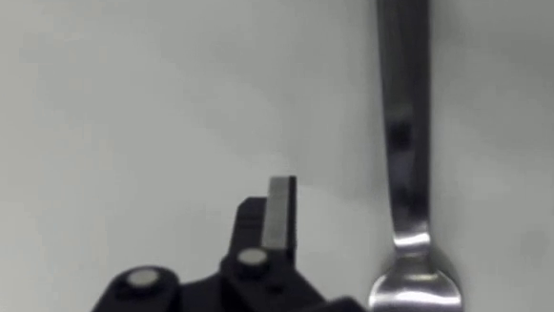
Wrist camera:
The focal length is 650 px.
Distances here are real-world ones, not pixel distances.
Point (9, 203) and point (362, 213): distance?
around 10.5 centimeters
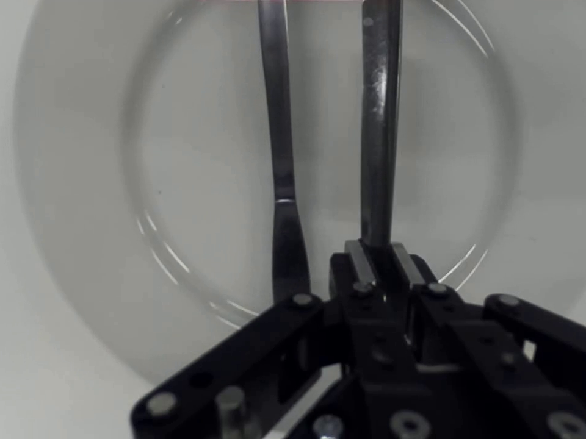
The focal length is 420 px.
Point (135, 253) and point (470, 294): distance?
around 15.6 centimeters
